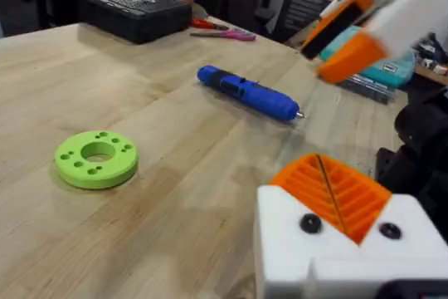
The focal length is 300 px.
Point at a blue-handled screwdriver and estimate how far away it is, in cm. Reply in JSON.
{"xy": [264, 99], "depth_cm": 54.2}
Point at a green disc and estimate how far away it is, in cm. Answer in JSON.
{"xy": [95, 156], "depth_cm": 37.6}
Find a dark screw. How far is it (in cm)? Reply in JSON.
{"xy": [309, 223], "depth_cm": 10.9}
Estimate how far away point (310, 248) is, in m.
0.101
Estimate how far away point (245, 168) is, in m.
0.434
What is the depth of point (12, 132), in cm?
37.7
